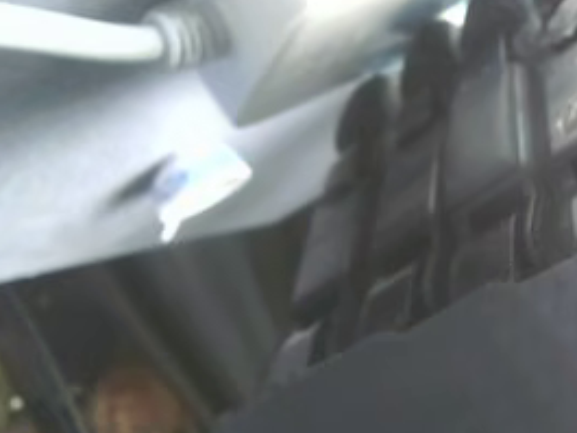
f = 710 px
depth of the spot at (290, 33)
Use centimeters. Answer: 13.3 centimeters
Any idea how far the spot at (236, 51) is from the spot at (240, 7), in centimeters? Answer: 1.1 centimeters
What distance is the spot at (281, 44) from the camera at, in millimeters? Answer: 136 millimeters
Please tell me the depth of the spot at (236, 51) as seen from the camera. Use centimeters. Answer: 15.2 centimeters
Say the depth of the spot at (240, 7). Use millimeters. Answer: 144 millimeters
